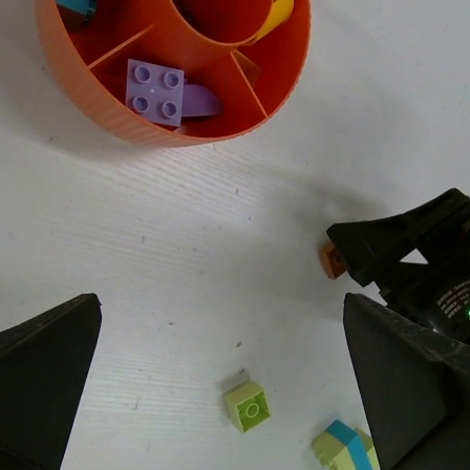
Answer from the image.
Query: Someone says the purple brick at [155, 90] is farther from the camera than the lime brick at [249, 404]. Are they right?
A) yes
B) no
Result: B)
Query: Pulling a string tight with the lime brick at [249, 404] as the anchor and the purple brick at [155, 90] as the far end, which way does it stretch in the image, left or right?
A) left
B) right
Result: A)
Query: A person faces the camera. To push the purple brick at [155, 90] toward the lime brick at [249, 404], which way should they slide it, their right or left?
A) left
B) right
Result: A)
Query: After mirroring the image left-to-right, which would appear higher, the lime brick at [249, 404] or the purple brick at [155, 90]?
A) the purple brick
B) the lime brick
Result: A)
